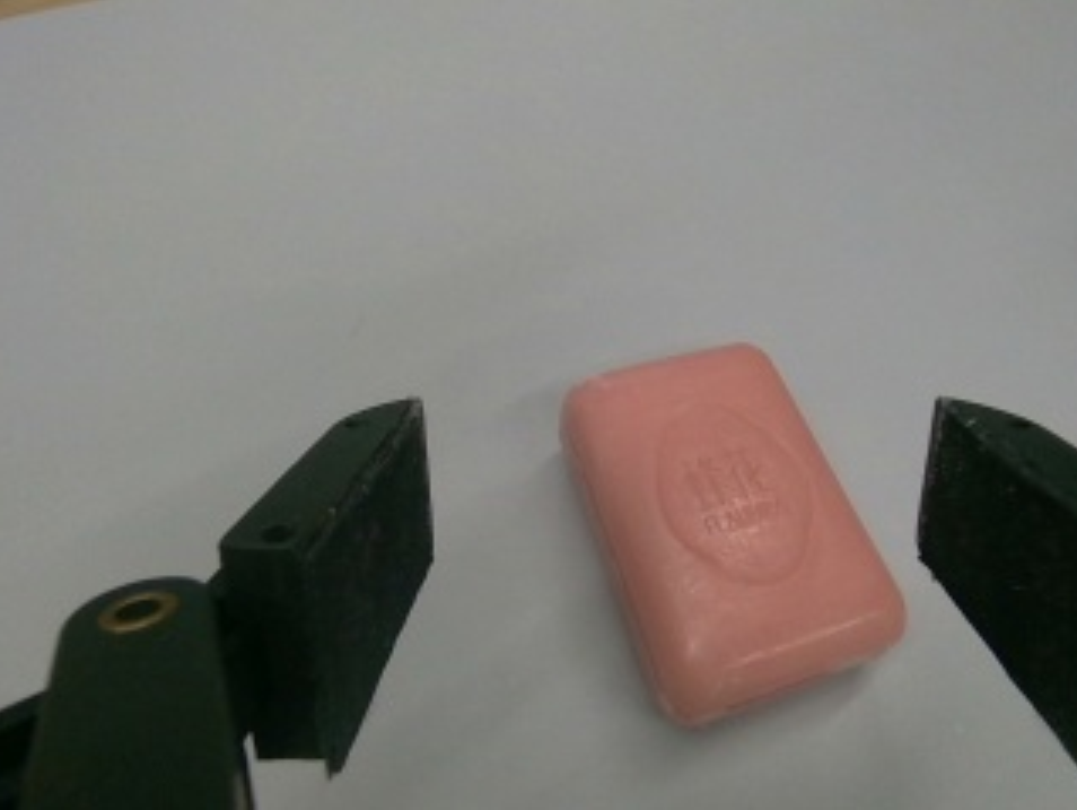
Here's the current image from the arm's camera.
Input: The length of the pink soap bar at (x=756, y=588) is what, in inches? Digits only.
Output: 3
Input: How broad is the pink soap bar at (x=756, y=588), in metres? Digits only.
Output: 0.05
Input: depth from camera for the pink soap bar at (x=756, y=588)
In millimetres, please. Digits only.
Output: 144
